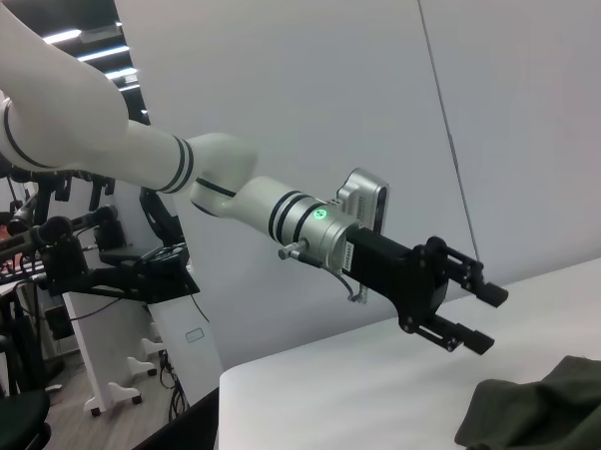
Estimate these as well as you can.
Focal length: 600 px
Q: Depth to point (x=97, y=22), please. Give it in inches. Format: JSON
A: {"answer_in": 193.5}
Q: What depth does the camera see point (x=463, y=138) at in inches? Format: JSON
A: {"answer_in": 34.8}
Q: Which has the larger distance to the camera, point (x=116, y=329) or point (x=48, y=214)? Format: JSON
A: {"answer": "point (x=116, y=329)"}
